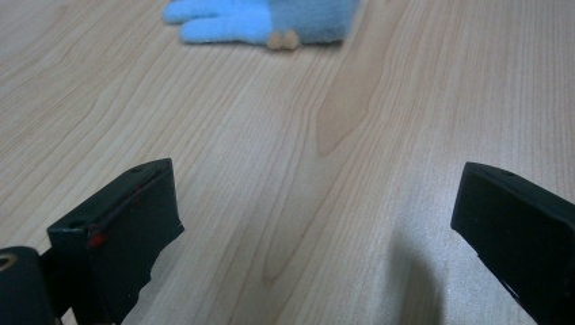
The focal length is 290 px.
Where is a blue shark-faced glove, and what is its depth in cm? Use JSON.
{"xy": [282, 23], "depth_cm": 16.6}
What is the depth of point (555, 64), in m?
0.15
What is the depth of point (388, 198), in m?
0.12
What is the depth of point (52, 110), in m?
0.16
